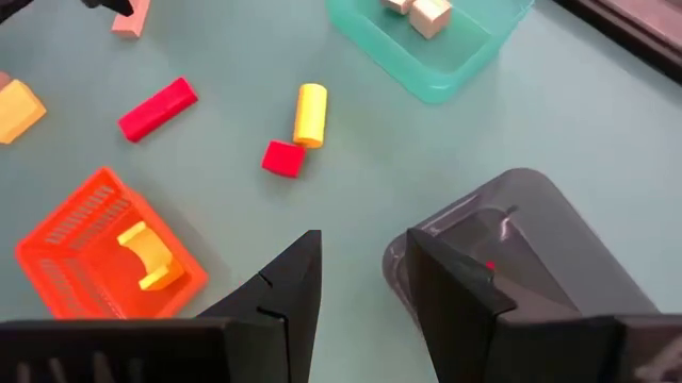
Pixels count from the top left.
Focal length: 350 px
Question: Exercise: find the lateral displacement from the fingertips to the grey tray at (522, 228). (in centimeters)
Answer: 15.6 to the right

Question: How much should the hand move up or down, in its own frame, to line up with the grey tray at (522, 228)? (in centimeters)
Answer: 8.6 down

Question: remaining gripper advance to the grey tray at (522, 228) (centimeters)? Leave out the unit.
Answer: 18.7

